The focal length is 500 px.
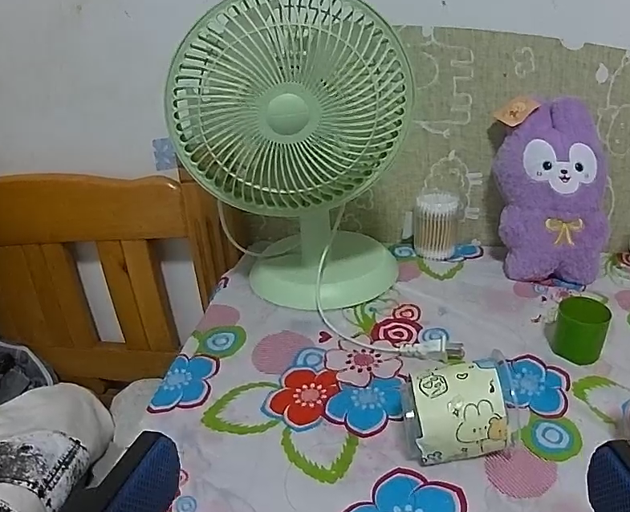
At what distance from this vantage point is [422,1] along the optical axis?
1.740 ft

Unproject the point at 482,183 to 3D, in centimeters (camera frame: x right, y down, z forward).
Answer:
(21.7, -9.7, 61.4)

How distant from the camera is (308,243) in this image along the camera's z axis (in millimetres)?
562

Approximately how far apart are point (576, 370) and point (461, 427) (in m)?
0.17

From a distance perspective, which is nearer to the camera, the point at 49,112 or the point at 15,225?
the point at 49,112

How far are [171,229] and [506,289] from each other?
445mm

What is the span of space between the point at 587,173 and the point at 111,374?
811mm

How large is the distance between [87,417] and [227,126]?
420 millimetres

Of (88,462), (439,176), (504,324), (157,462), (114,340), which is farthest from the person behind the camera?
(114,340)

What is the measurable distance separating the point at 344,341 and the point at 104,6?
0.55 m

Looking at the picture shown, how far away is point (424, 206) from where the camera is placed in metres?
0.60

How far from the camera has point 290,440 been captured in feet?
1.17

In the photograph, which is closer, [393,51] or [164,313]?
[393,51]

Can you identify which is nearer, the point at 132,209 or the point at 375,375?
the point at 375,375

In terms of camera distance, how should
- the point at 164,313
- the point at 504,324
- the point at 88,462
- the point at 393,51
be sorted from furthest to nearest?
the point at 164,313 → the point at 88,462 → the point at 504,324 → the point at 393,51

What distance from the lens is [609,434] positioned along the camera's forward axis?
0.32 meters

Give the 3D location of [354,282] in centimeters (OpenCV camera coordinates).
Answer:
(4.3, 2.9, 53.7)

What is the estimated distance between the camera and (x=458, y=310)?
19.85 inches

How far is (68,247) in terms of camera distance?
2.408ft

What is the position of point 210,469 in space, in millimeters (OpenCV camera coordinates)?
(-80, 154, 333)

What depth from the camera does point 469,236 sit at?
2.125 ft

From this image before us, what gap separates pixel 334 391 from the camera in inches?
15.97

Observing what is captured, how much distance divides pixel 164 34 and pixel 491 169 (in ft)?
1.53
